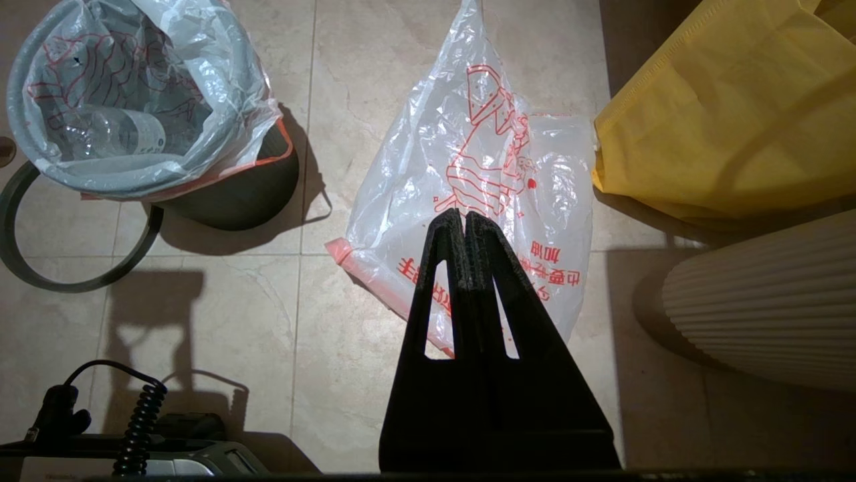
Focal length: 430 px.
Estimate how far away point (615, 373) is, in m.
0.644
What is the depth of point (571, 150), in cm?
61.1
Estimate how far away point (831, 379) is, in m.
0.380
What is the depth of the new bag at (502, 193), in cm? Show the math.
Physical span ≈ 32.6 cm
Edges: (389, 130), (590, 242)
Span in the image = √((590 − 389)² + (242 − 130)²) = 230 px
Depth = focal length × physical span ÷ span in the image = 430 × 32.6 ÷ 230 = 60.9 cm
